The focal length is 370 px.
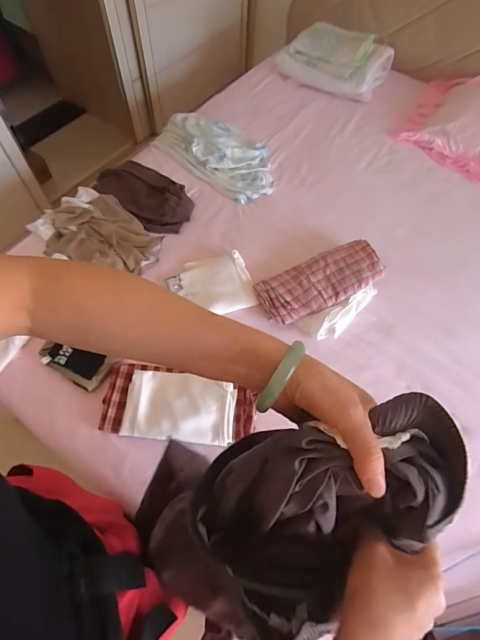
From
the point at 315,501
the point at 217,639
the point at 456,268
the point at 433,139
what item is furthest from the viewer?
the point at 433,139

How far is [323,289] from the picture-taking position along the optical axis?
102.4 centimetres

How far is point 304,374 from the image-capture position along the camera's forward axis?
0.281m

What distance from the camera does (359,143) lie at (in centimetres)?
140.7

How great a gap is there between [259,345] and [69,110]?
2.340 m

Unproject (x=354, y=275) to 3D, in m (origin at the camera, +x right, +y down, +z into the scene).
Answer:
(0.317, -0.123, 1.027)

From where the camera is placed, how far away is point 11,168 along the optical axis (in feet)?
4.445

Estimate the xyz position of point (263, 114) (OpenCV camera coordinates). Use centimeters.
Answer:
(9.1, -80.5, 144.5)

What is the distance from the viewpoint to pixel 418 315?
3.379 feet

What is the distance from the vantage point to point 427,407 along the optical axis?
0.277m

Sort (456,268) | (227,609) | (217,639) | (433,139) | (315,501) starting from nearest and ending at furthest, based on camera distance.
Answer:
1. (315,501)
2. (227,609)
3. (217,639)
4. (456,268)
5. (433,139)

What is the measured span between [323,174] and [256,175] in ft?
0.754

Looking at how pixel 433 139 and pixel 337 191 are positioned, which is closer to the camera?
pixel 337 191

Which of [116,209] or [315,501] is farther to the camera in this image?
[116,209]

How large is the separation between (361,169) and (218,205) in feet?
1.748

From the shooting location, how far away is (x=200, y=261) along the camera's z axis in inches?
42.61

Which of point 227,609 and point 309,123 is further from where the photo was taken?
point 309,123

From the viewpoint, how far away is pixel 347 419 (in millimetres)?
268

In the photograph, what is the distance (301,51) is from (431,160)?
684mm

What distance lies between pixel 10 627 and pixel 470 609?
0.840 meters

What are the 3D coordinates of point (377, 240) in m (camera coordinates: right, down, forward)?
(0.421, -0.245, 1.135)

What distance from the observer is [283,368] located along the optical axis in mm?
281

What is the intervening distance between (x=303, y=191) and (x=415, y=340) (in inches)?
23.80
